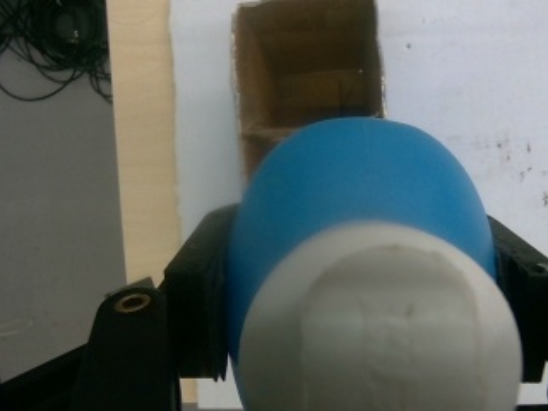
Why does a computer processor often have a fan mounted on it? The fan carries heat away so the processor doesn't overheat.
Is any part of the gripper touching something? Yes, its black jaws are holding an object.
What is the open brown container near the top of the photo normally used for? Holding or storing small items
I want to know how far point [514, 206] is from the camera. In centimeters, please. 38.8cm
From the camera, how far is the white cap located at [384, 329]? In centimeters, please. 5.4cm
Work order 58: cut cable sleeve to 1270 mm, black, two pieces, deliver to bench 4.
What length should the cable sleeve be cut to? 1270 mm
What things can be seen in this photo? A blue and white object, black gripper jaws, a cardboard box, a table, and dark cables
